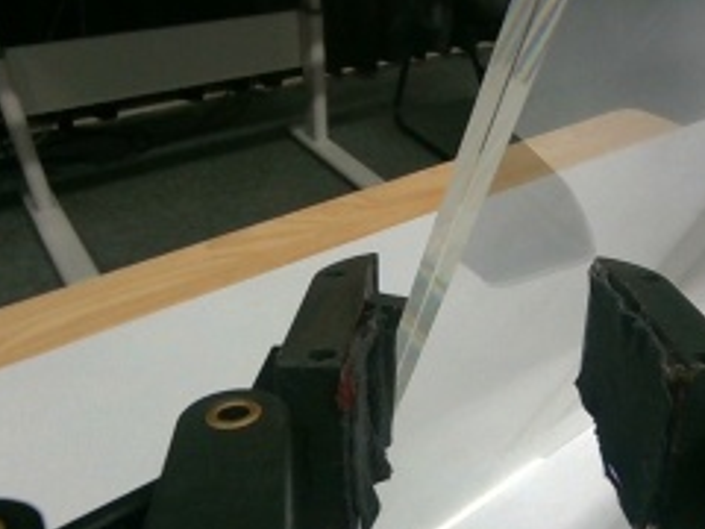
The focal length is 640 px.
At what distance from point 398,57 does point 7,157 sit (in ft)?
4.666

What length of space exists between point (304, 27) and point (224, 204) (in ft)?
1.753

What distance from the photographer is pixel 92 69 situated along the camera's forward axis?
5.367 ft

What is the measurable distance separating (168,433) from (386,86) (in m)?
2.313

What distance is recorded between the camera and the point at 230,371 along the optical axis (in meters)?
0.321

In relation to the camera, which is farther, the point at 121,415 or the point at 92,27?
the point at 92,27

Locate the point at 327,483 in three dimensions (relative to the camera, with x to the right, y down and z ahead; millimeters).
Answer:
(-3, 26, 77)

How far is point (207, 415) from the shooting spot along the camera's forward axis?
2.76 inches

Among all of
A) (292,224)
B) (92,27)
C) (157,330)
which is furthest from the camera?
(92,27)

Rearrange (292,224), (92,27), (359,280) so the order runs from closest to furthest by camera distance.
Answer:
(359,280)
(292,224)
(92,27)

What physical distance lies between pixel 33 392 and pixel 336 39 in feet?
7.519

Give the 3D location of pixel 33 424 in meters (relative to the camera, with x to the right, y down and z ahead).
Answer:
(-0.140, 0.071, 0.296)

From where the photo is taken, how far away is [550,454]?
10.54 inches

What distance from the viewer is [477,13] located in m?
1.703

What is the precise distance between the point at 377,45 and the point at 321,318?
2577mm

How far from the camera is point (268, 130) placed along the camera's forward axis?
2129 millimetres

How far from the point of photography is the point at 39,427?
0.293 metres

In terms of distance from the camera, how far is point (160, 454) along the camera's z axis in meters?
0.281

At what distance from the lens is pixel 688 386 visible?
0.066 metres

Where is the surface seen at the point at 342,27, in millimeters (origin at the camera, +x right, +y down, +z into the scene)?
(-30, -871, 2411)

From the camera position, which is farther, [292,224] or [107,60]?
[107,60]

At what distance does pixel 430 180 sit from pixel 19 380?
12.77 inches

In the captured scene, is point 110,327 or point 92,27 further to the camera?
point 92,27
